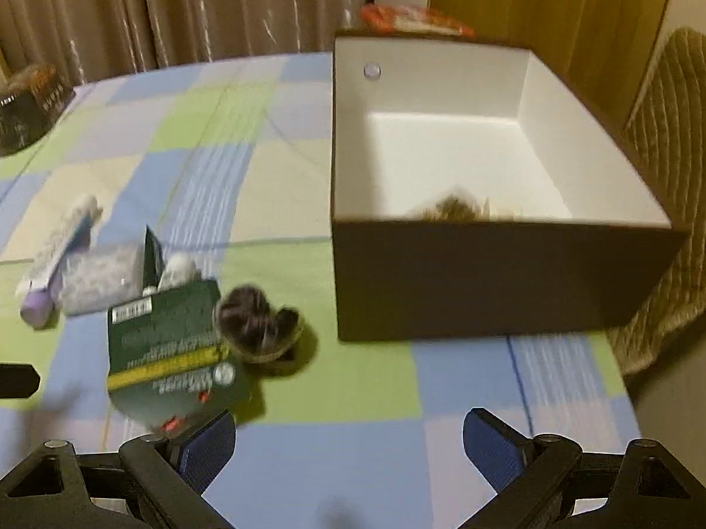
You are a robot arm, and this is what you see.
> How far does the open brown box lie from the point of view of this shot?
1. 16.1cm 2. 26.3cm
2. 26.3cm
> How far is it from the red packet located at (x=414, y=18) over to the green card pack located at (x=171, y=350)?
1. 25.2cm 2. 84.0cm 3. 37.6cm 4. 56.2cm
4. 56.2cm
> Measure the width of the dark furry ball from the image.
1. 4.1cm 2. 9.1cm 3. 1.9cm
1. 4.1cm
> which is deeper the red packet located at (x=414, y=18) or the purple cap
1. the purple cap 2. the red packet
2. the red packet
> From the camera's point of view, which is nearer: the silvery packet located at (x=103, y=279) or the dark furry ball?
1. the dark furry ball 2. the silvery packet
1. the dark furry ball
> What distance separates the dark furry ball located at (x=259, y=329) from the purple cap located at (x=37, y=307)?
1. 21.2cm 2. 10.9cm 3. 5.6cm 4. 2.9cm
1. 21.2cm
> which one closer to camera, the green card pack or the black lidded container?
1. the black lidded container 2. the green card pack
2. the green card pack
